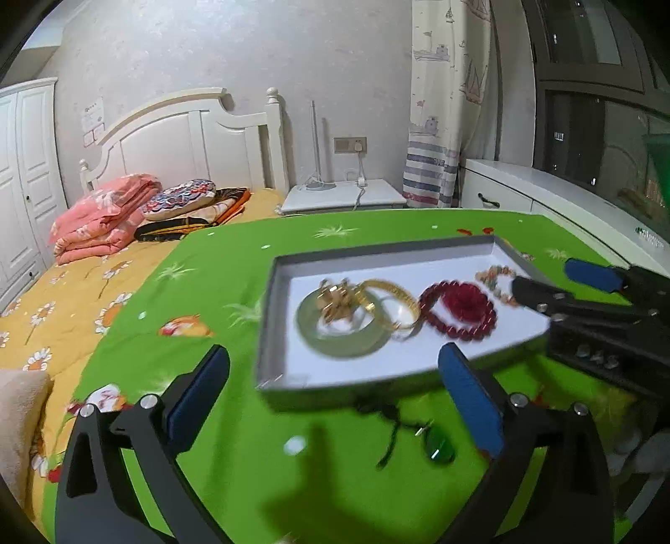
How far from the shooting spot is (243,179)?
129.1cm

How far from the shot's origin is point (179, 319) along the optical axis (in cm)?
24.7

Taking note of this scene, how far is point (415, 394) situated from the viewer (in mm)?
166

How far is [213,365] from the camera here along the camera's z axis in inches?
3.73

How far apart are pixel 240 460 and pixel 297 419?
0.051m

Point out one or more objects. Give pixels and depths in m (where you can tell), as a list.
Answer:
- dark red bead bracelet (461, 309)
- multicoloured bead bracelet (493, 275)
- dark cord (437, 448)
- gold charm (335, 299): 0.230 m
- gold bangle (397, 305)
- white shallow tray (376, 268): 0.302 m

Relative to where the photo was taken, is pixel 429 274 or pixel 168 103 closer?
pixel 429 274

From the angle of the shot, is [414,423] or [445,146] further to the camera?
[445,146]

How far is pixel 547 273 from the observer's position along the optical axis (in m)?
0.271

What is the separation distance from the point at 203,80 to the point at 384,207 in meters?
1.223

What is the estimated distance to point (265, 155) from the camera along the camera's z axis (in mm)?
1243

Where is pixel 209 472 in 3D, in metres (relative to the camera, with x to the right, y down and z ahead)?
(-0.082, 0.130, 0.117)

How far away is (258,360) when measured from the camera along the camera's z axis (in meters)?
0.163

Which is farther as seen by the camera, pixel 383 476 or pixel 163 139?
pixel 163 139

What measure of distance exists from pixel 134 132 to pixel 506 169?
1881 mm

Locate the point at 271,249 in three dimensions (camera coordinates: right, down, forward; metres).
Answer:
(-0.091, -0.037, 0.368)

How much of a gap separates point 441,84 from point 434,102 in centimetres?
9.7

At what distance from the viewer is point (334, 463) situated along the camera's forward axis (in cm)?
12.9
